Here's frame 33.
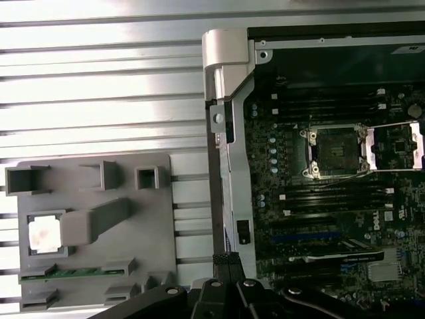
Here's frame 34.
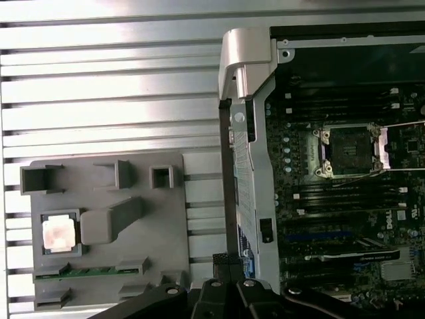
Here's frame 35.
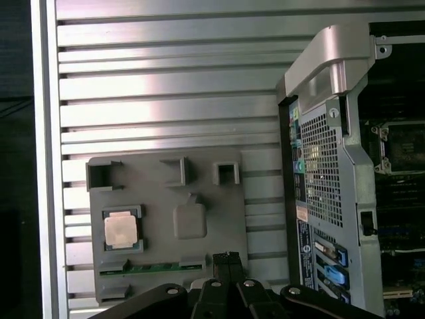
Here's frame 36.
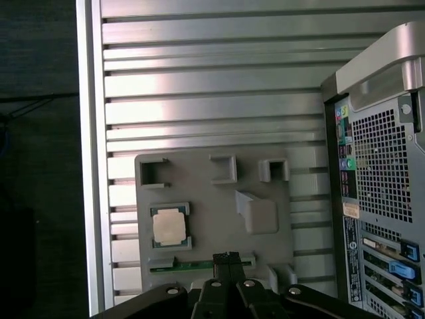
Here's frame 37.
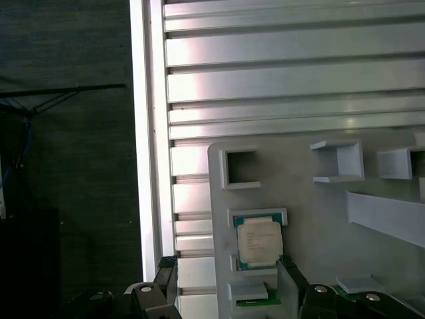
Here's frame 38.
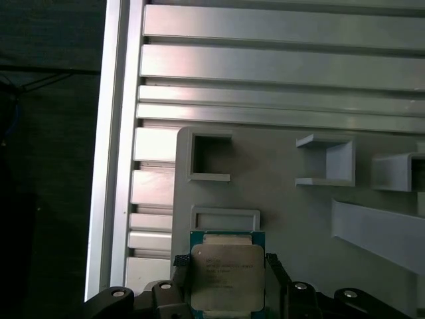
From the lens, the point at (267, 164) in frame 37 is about 277 mm away.
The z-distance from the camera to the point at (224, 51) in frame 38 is 249 mm.
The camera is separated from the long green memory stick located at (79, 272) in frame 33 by 355 mm.
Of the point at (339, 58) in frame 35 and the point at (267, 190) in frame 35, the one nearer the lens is the point at (339, 58) in frame 35.
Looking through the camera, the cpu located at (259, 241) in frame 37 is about 259 mm away.
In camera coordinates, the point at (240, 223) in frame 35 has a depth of 377 mm.
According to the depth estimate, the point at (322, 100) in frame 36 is 390 mm from the camera.
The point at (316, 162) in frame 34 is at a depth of 365 mm.
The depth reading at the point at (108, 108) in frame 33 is 384 mm.
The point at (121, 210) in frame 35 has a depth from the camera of 361 mm.
